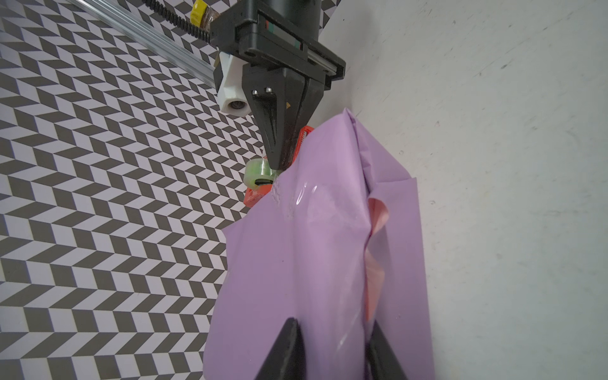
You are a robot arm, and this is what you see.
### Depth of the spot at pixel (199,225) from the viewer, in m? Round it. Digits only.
0.45

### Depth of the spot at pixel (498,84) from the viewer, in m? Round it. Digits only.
0.13

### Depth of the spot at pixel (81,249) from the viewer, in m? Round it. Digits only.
0.32

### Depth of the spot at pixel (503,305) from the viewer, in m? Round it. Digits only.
0.10

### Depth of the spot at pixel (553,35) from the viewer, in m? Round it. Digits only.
0.11

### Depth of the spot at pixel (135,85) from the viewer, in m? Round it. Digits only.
0.50

